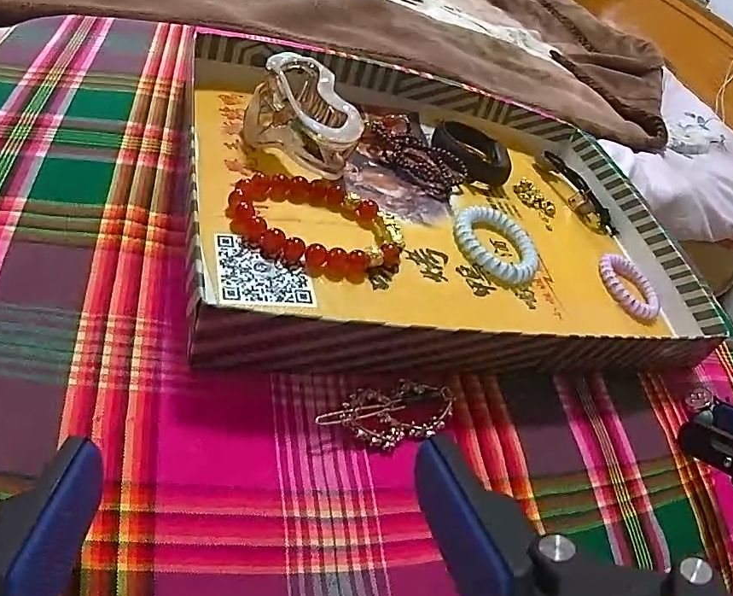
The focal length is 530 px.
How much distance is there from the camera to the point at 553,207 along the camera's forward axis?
0.360 metres

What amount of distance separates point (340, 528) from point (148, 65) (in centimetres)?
31.1

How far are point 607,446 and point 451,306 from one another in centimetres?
10.4

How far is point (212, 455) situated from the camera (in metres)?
0.154

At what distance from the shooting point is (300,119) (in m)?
0.248

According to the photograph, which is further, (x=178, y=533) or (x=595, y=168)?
(x=595, y=168)

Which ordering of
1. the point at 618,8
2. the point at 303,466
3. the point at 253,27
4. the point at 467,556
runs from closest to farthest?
the point at 467,556 → the point at 303,466 → the point at 253,27 → the point at 618,8

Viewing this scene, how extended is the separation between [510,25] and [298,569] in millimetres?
1439

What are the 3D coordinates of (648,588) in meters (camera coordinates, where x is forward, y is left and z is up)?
(0.072, -0.052, -0.049)

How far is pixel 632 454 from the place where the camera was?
0.758 ft

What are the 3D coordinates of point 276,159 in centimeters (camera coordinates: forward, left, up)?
(27.3, 4.7, 7.5)

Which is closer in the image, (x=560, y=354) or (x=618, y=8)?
(x=560, y=354)

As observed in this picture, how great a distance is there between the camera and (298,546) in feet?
0.475

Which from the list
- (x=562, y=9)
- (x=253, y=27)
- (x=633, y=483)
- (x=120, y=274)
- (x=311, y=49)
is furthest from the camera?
(x=562, y=9)

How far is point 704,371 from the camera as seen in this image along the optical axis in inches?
12.44

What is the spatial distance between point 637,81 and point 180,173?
1237 millimetres

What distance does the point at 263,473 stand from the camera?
0.518 feet

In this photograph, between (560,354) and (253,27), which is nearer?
(560,354)

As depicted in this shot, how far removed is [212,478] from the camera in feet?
0.490

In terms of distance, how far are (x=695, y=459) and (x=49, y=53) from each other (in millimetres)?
485

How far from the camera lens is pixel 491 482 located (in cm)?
18.9

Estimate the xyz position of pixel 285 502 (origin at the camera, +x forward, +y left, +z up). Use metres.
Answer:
(0.153, 0.024, -0.064)

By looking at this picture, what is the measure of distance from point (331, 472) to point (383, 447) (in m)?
0.023
